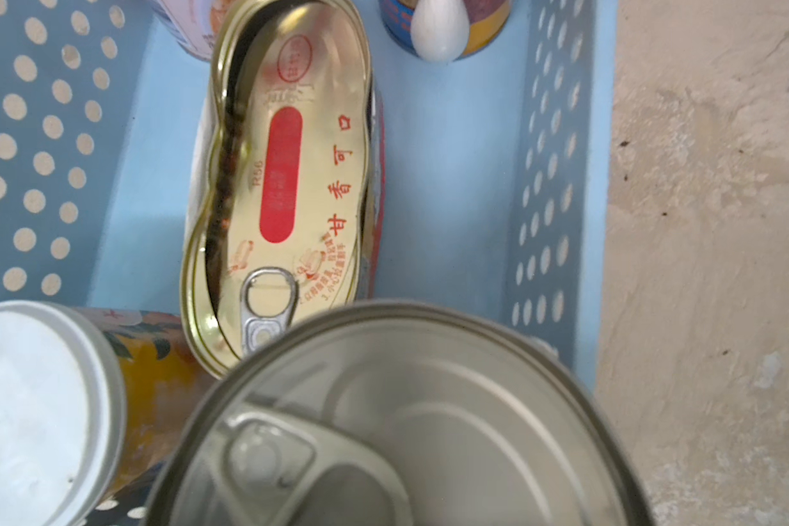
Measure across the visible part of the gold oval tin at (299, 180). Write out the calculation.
Real size ≈ 6.9 cm
Opposite edges: (203, 167), (381, 192)
Apparent size = √((381 − 203)² + (192 − 167)²) = 180 px
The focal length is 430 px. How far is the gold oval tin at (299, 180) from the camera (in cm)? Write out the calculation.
Depth = focal length × real size ÷ apparent size = 430 × 6.9 ÷ 180 = 16.5 cm
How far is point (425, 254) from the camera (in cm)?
19.9
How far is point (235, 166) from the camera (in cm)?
16.8
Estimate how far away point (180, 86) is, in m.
0.219
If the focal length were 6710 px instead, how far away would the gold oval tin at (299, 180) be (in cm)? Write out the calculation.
Depth = focal length × real size ÷ apparent size = 6710 × 6.9 ÷ 180 = 257.2 cm
